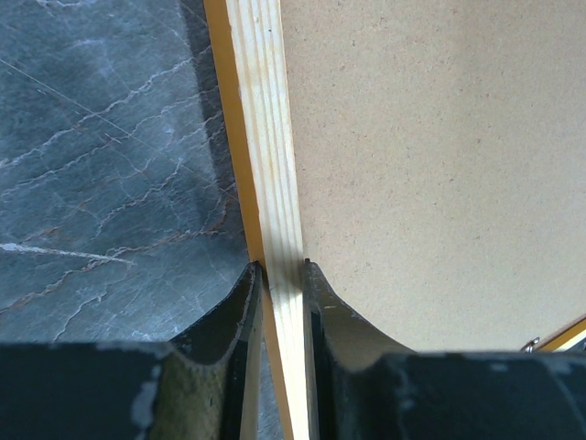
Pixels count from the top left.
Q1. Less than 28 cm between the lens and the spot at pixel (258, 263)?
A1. Yes.

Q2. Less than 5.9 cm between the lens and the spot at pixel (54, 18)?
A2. No.

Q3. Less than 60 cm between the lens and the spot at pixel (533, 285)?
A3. Yes.

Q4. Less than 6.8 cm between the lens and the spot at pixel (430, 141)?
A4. No.

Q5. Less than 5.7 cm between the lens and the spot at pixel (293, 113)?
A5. No.

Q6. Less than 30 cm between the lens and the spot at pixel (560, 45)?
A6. Yes.

